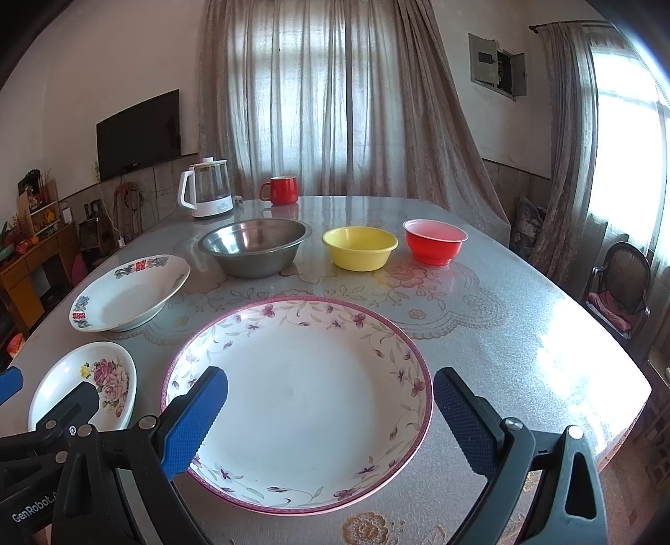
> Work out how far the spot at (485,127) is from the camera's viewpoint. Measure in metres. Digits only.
1.7
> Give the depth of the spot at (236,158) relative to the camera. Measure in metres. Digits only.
1.7
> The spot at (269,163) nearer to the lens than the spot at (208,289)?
No.
